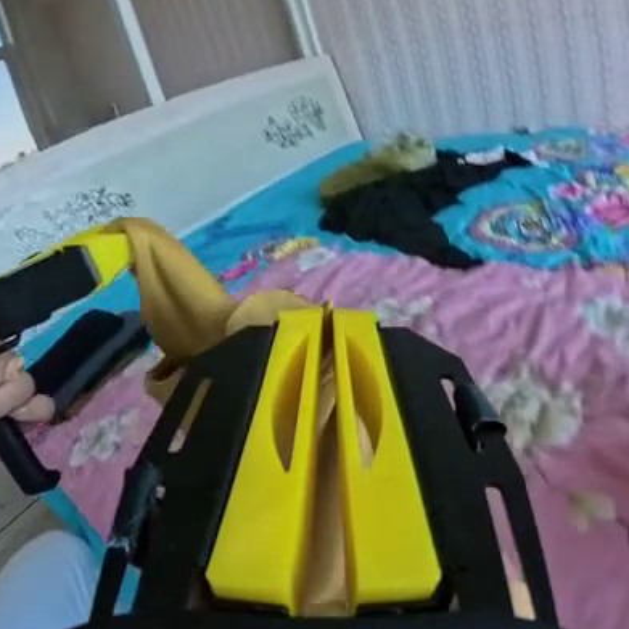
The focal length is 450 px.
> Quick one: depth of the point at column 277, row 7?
2.2 meters
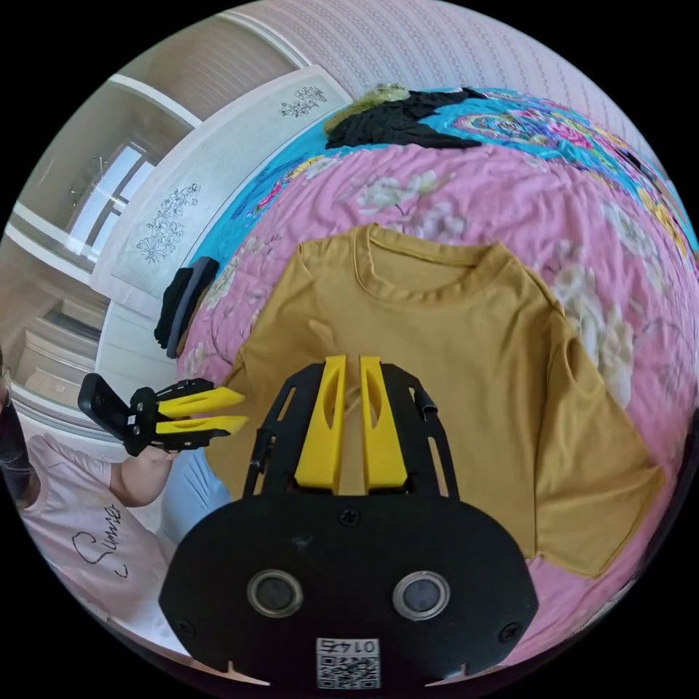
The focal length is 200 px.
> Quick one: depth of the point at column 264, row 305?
0.4 meters
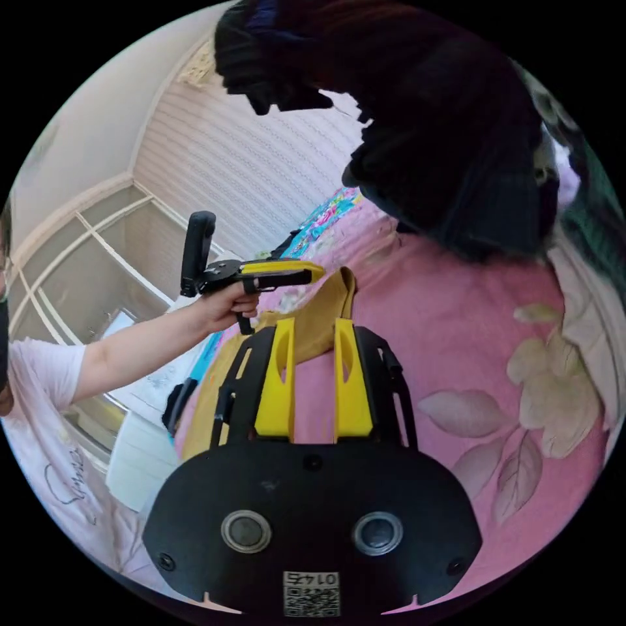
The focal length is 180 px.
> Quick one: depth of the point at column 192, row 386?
1.0 meters
